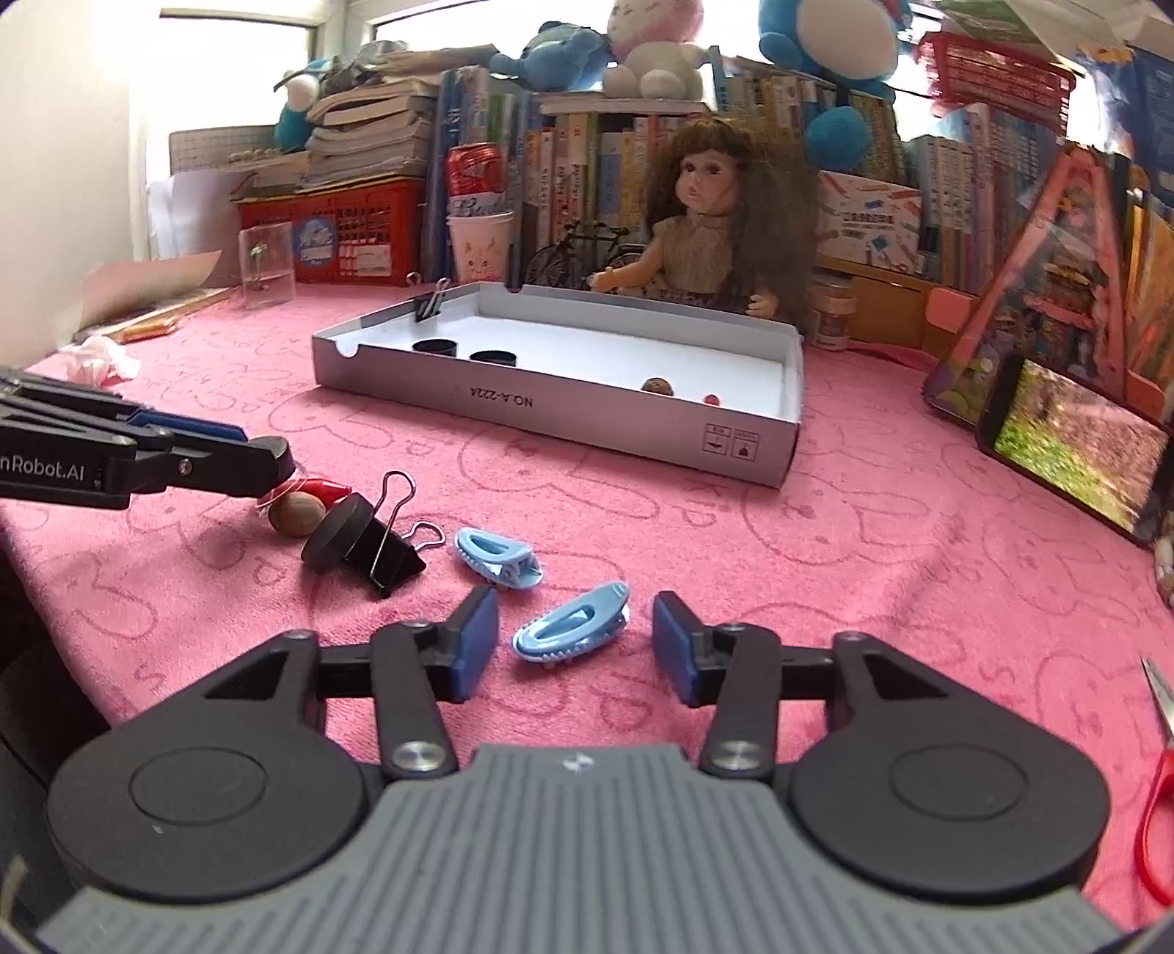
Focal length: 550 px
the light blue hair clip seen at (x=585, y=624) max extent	0.036 m.
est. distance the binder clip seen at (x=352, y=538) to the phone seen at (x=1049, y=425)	0.419 m.
